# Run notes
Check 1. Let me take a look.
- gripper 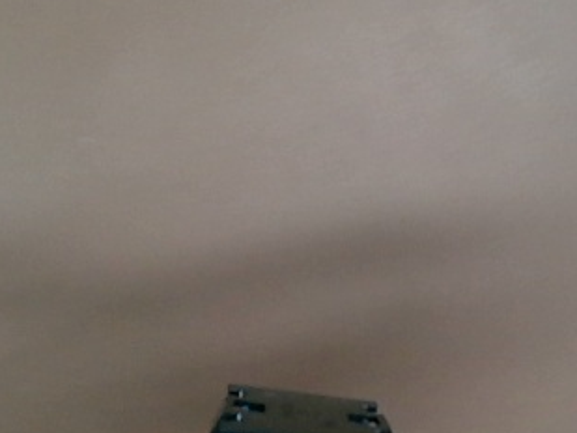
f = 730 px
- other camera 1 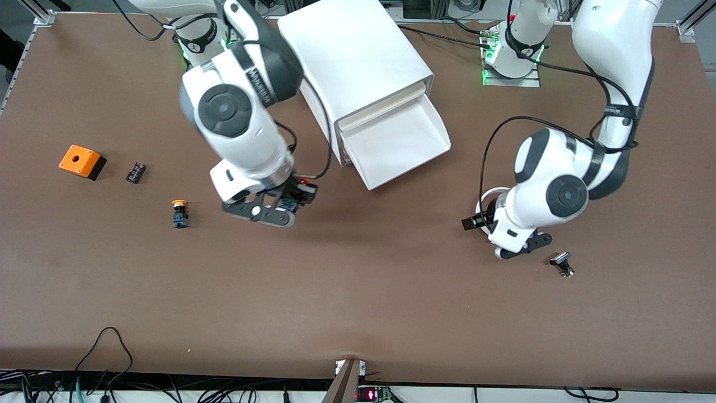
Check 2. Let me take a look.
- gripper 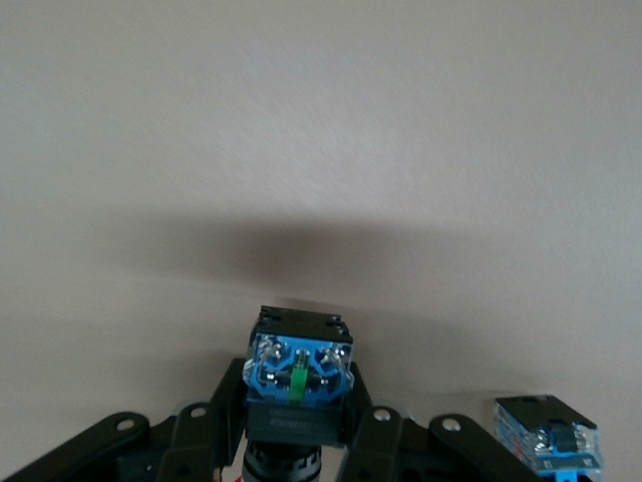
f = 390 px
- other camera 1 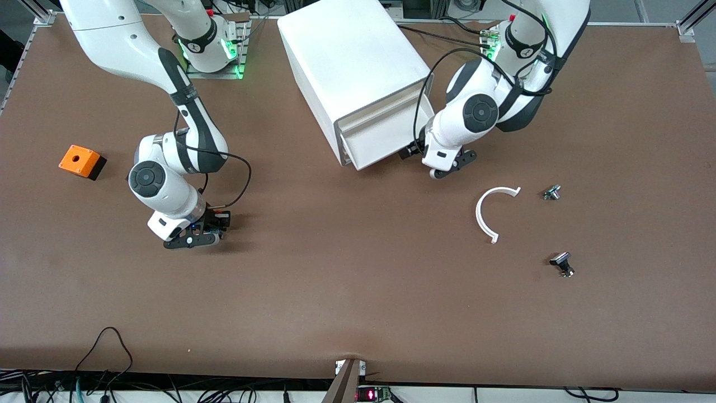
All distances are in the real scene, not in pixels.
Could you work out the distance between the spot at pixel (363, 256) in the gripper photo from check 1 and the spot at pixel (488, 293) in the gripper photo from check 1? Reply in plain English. They're about 3.1 inches apart.
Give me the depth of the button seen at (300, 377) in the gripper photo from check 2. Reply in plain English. I'd say 5.0 inches.
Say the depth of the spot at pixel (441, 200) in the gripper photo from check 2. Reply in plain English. 7.2 inches.
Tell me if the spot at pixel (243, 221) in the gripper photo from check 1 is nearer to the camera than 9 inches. no
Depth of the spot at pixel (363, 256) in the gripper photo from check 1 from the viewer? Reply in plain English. The spot at pixel (363, 256) in the gripper photo from check 1 sits about 17.3 inches away.
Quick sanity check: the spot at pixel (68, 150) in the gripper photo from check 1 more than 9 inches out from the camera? yes
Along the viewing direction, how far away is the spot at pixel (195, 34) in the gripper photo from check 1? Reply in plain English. The camera is 17.3 inches from the spot at pixel (195, 34) in the gripper photo from check 1.
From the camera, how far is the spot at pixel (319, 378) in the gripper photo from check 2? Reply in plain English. The camera is 5.1 inches from the spot at pixel (319, 378) in the gripper photo from check 2.
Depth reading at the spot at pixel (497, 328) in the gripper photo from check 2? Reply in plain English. I'd say 7.5 inches.
